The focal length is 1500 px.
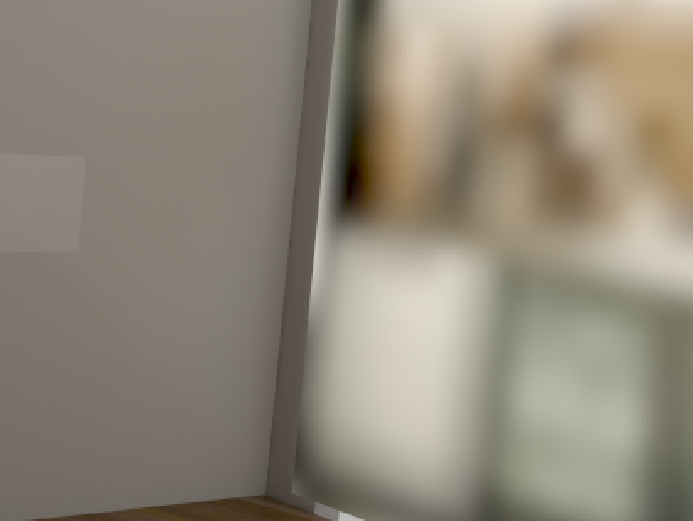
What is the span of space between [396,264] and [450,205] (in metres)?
0.29

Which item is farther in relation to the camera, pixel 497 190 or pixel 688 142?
pixel 497 190

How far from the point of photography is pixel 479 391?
4.60 m

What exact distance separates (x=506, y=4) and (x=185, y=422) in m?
1.73

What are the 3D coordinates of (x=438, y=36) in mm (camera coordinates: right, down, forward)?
(291, -706, 4724)

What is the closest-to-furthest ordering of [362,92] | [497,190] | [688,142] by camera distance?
[688,142] → [497,190] → [362,92]

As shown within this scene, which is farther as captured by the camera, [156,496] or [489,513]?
[156,496]

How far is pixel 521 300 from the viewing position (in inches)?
176

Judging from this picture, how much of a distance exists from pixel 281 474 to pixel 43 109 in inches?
62.3

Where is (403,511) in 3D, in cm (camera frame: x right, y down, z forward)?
(17, 78, 482)

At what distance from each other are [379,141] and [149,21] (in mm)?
846

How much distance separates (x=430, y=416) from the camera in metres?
4.74

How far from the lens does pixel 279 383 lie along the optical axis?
17.3 feet

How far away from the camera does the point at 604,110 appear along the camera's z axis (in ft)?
14.0

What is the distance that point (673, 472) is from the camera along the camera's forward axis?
4114 millimetres

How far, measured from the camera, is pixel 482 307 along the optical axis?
15.1ft

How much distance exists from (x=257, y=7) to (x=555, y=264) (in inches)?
54.7

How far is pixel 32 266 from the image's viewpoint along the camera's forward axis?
14.9 feet

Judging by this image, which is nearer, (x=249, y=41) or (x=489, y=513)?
(x=489, y=513)

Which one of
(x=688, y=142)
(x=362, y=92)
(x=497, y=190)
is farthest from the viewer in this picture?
(x=362, y=92)

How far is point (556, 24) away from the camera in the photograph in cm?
439

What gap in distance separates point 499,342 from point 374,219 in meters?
0.64

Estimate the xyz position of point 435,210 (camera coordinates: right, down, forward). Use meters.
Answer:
(0.28, -0.16, 4.73)
